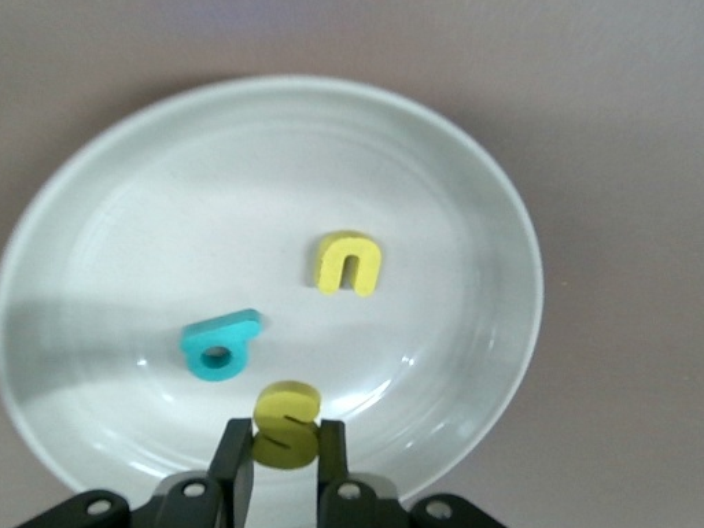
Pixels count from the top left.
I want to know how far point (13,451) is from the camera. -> 21.5 cm
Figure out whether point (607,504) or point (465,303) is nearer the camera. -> point (465,303)
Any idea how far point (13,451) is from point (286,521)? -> 12.2 cm
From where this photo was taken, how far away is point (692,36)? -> 20.5 cm
